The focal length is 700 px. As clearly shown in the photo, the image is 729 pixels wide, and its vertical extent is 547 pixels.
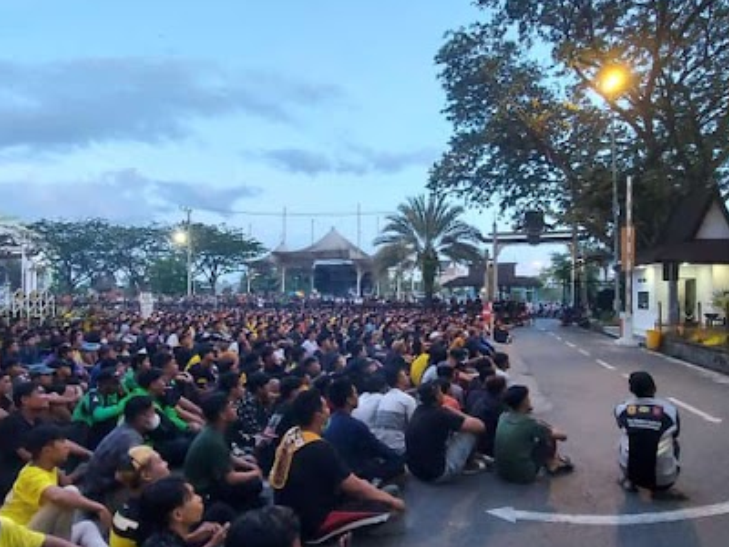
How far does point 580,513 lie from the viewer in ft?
19.5

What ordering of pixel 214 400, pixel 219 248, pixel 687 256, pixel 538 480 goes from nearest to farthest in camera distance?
pixel 214 400 < pixel 538 480 < pixel 687 256 < pixel 219 248

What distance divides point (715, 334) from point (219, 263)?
54.3m

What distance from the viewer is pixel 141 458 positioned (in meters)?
4.23

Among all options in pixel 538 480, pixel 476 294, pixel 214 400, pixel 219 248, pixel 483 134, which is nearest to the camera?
pixel 214 400

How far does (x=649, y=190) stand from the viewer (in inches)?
1294

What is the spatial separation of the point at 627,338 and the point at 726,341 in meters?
8.93

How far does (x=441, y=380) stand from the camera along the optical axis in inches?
312

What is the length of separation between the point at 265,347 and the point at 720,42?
91.0 ft

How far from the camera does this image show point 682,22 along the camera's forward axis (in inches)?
1160

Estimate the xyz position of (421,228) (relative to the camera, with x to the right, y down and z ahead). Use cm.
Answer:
(321, -248, 3904)

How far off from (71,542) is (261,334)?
40.8 feet

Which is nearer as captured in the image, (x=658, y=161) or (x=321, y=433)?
(x=321, y=433)

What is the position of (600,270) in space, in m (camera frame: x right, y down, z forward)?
(16.71, -0.17, 49.44)

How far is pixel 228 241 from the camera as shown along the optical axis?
66.0 meters

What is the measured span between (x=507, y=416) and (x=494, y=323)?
66.1ft

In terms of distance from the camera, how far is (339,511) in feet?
15.8

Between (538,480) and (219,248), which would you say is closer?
(538,480)

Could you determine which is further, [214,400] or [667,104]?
[667,104]

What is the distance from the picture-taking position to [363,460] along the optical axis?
237 inches

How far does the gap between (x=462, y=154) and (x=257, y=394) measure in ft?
99.3

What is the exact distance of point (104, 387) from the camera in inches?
292

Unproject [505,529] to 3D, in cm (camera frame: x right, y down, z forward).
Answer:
(113, 206, 556)
